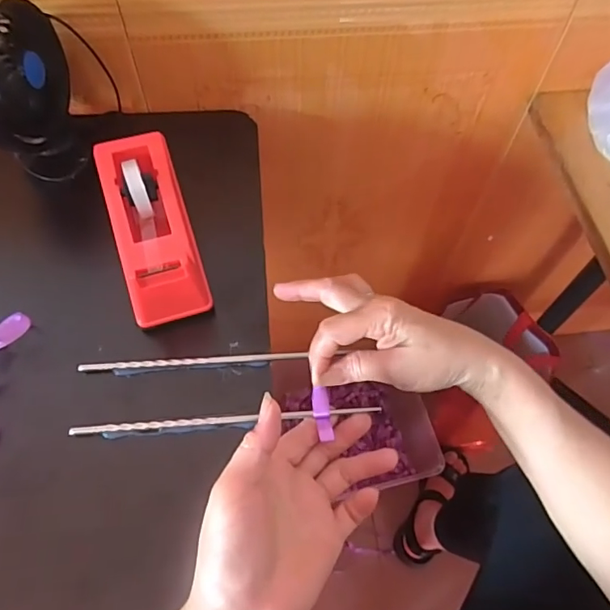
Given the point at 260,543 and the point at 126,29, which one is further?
the point at 126,29

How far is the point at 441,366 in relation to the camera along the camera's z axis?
0.343 m

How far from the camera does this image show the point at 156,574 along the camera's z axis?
31.5 centimetres

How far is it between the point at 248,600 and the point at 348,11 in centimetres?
50.5

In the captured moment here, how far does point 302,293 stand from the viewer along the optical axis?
0.406 m

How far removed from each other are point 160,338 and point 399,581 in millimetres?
888

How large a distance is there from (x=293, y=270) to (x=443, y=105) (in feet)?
1.223

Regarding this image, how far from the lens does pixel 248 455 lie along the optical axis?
28.1 cm

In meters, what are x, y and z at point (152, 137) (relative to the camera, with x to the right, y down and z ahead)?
(-0.129, -0.142, 0.420)

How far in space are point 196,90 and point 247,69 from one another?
0.206ft

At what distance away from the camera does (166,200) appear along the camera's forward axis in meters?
0.393

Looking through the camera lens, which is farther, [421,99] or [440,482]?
[440,482]

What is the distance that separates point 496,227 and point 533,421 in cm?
56.9

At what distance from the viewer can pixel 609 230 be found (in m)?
0.493

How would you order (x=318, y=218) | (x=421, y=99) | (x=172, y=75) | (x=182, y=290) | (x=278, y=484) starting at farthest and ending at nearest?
(x=318, y=218), (x=421, y=99), (x=172, y=75), (x=182, y=290), (x=278, y=484)

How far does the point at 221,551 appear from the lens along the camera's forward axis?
0.268 meters

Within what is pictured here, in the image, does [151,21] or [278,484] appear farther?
[151,21]

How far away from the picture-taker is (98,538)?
32.6 centimetres

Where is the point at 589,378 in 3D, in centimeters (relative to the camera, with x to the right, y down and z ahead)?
(70.8, 18.2, 123.9)

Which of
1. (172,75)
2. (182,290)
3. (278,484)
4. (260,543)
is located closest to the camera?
(260,543)

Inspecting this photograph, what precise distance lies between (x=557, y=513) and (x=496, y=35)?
1.549ft

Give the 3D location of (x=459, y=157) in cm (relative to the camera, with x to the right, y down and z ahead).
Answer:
(21.4, -20.4, 68.6)

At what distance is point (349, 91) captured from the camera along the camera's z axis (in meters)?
0.570
